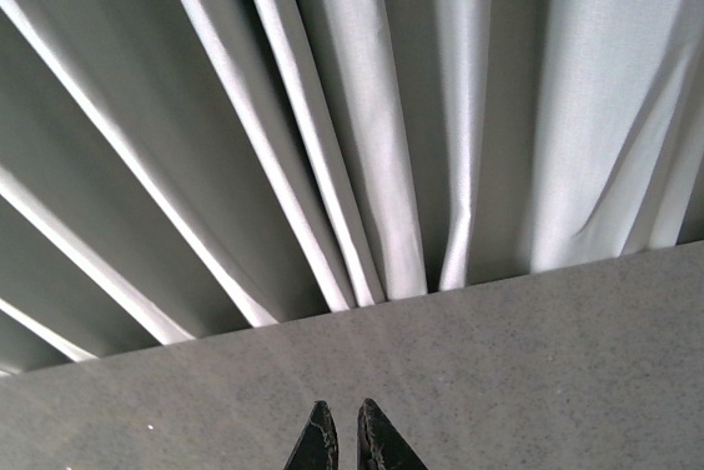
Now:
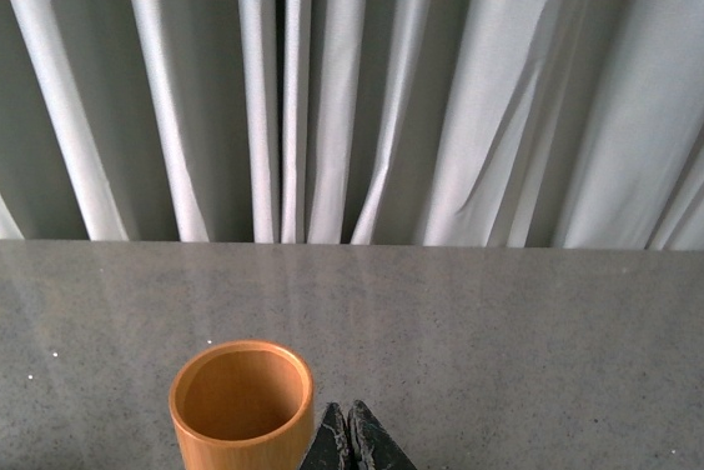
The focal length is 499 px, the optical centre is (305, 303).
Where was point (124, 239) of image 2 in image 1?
[191, 339]
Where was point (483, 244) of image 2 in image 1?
[616, 254]
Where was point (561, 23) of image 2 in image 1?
out of view
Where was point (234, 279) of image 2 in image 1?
[317, 382]
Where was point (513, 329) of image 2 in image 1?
[683, 413]
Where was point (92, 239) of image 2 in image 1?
[162, 344]
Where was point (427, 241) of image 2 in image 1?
[537, 265]
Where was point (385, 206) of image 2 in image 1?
[475, 246]
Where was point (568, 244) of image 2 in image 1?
out of view
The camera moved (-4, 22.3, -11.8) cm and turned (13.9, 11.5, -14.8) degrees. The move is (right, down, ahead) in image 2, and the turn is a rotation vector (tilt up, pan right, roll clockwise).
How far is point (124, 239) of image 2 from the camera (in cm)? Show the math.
Match in image 1: (191, 339)
Lens distortion: small
Without the rotation = (191, 339) rotated by (-13.9, -11.5, 14.8) degrees = (49, 423)
Shift in y = 423 - 239 = 184 px
Pixels from centre = 423 - 303 = 120 px
Depth = (focal length × move down - pixels from centre × move ahead) / shift = (499 × 22.3 - 120 × (-11.8)) / 184 = (11127.7 - (-1416)) / 184 = 12543.7 / 184 = 68.2 cm
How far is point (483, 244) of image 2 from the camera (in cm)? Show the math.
Match in image 1: (616, 254)
Lens distortion: small
Without the rotation = (616, 254) rotated by (-13.9, -11.5, 14.8) degrees = (484, 437)
Shift in y = 437 - 244 = 193 px
Pixels from centre = 437 - 303 = 134 px
Depth = (focal length × move down - pixels from centre × move ahead) / shift = (499 × 22.3 - 134 × (-11.8)) / 193 = (11127.7 - (-1581.2)) / 193 = 12708.9 / 193 = 65.8 cm
